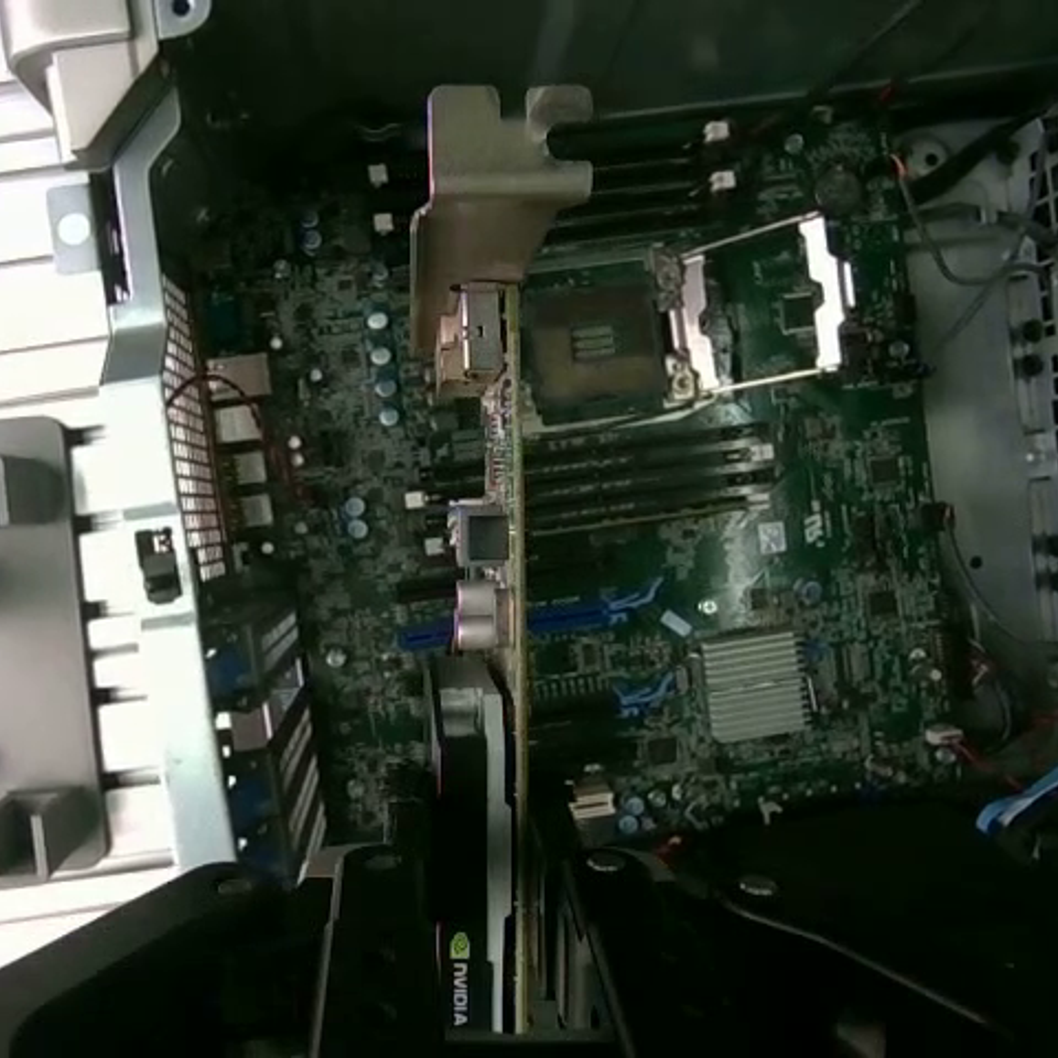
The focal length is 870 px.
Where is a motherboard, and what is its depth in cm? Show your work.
Pixel: (728, 556)
Endpoints: (263, 548), (925, 449)
Size in the image = sqrt((925 - 263)^2 + (548 - 449)^2) = 669 px
Physical size: about 29.3 cm
Depth = focal length * physical size / size in the image = 870 * 29.3 / 669 = 38.1 cm
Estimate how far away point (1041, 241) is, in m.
0.374
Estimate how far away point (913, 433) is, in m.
0.380
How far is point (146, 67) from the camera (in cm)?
22.7
